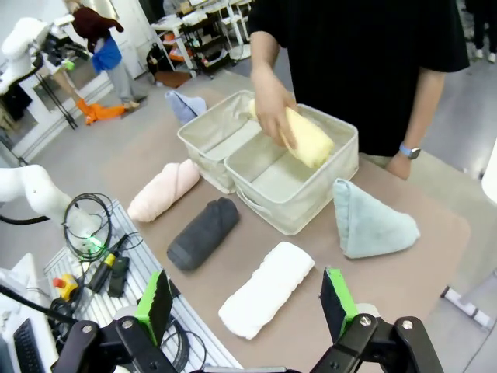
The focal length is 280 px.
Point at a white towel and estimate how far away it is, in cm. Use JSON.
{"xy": [268, 290], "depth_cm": 52.7}
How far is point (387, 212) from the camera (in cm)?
51.4
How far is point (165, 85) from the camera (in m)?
3.286
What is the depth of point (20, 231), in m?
2.472
